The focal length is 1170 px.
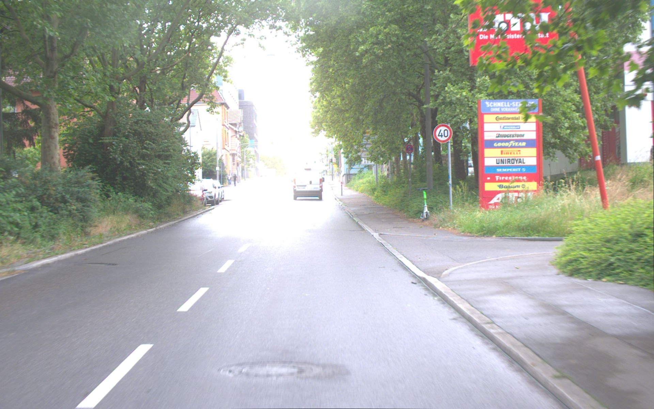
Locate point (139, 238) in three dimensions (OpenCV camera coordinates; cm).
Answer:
(-484, 98, 3053)

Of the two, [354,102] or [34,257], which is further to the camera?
[354,102]

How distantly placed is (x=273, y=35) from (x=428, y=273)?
40.2 m

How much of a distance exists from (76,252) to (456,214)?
14.6 metres

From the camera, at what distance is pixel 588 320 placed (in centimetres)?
1189

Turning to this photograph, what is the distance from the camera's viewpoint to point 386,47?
137ft

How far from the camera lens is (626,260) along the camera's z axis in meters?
15.8

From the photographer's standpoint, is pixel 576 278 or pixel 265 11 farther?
pixel 265 11

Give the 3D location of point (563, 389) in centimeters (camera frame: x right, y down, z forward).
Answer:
(170, 134, 834)

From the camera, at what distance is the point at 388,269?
20530 millimetres

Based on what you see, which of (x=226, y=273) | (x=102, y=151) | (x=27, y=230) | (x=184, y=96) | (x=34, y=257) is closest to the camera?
(x=226, y=273)

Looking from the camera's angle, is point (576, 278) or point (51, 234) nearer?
point (576, 278)

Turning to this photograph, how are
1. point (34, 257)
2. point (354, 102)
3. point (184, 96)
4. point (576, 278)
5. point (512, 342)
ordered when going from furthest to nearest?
1. point (354, 102)
2. point (184, 96)
3. point (34, 257)
4. point (576, 278)
5. point (512, 342)

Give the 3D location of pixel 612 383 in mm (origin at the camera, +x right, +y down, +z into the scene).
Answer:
(2075, 1314, 8430)

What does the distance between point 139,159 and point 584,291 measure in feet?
83.6

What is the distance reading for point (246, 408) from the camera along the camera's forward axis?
7938mm

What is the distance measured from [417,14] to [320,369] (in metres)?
34.3

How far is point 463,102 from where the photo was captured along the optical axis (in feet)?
134

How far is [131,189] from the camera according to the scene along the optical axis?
126 ft

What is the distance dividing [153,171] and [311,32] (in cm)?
2034

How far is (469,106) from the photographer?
39200 millimetres

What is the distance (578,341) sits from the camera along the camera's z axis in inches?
415

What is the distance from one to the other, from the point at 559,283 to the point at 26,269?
29.2 ft
